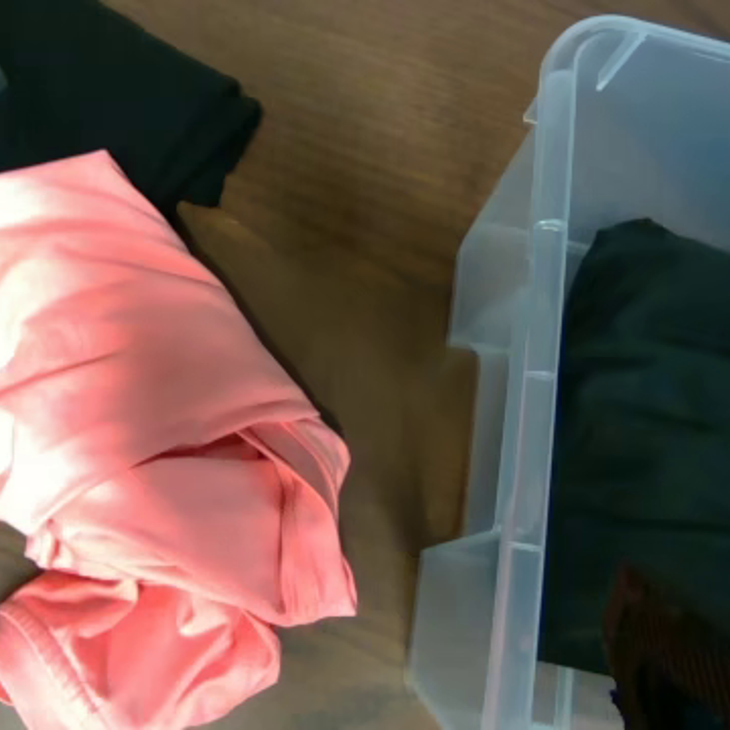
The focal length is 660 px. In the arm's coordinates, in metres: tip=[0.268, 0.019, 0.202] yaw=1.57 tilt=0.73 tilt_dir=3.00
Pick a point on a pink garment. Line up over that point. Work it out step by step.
Pink garment: pixel (144, 443)
Where the gripper would land: (221, 567)
Error right in the picture: about -0.030 m
Error up in the picture: about 0.044 m
Picture right, in the arm's axes = (cos(yaw), sin(yaw)) = (cos(1.57), sin(1.57)) = (0.001, 1.000)
Picture up, in the arm's axes = (-sin(yaw), cos(yaw)) = (-1.000, 0.001)
Move = error right * picture right + error up * picture up = -0.030 * (0.001, 1.000) + 0.044 * (-1.000, 0.001) = (-0.044, -0.030) m
Target = tip + move = (0.268, 0.019) + (-0.044, -0.030) = (0.224, -0.011) m
Length of the move = sqrt((-0.044)^2 + (-0.030)^2) = 0.053 m
Already lined up (within 0.02 m)? 0.053 >= 0.02, so no
